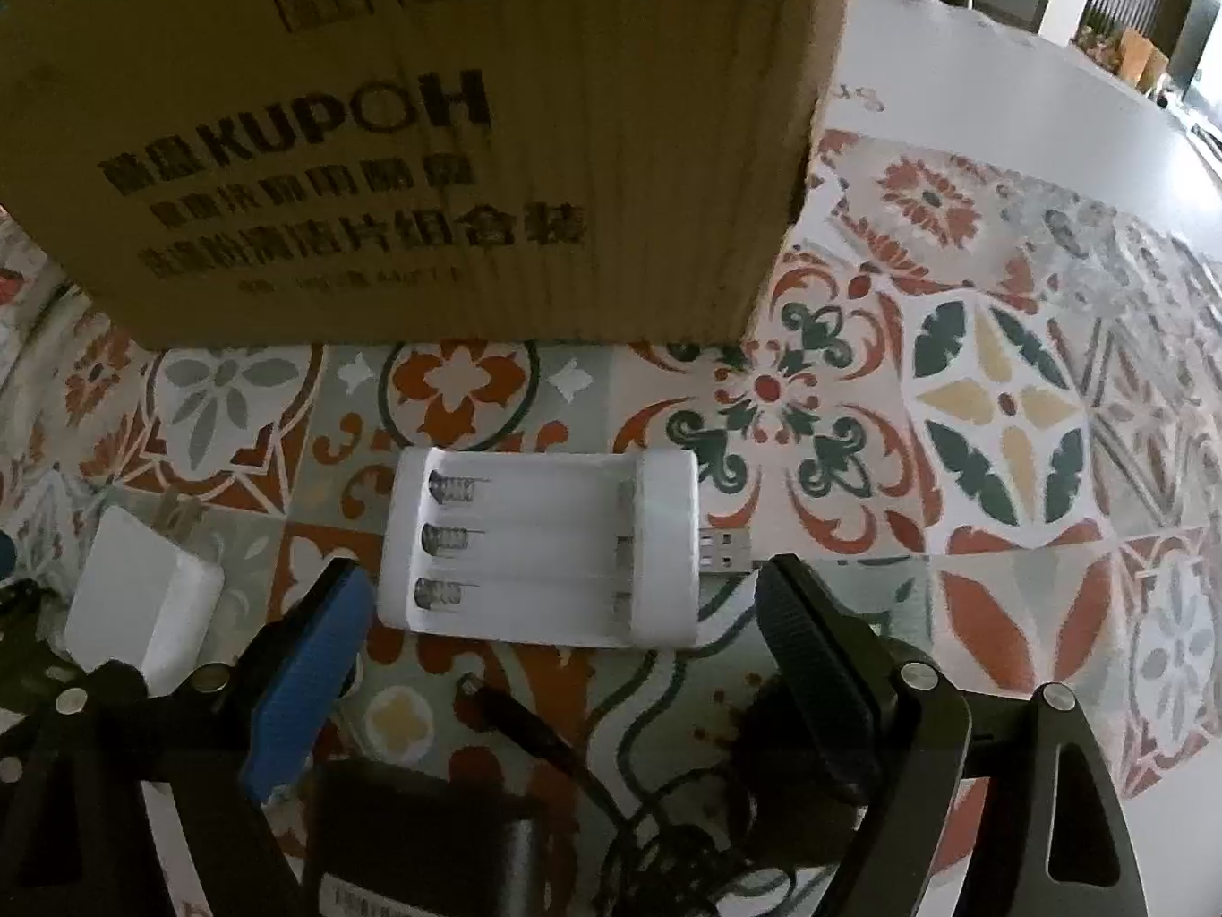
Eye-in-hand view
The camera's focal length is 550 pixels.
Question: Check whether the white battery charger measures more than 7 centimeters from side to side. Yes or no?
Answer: no

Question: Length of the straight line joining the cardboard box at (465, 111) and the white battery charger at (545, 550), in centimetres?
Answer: 9.6 centimeters

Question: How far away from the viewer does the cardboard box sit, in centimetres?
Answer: 8.6 centimeters

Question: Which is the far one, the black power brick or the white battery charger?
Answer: the white battery charger

